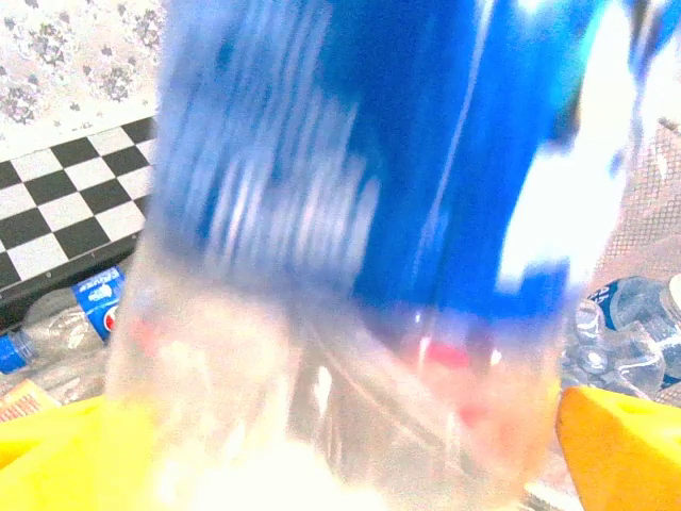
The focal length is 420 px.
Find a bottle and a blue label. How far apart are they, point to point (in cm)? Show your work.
Bottle: pixel (71, 319), depth ≈ 34.9 cm
Blue label: pixel (98, 293), depth ≈ 35.4 cm
Offset in the image plane ≈ 3.0 cm
Depth offset = 35.4 - 34.9 = 0.5 cm
Distance = √(offset in the image plane² + depth offset²) = √(3.0² + 0.5²) = 3.0 cm
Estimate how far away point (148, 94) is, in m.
0.595
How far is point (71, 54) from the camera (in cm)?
50.0
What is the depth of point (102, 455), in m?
0.077
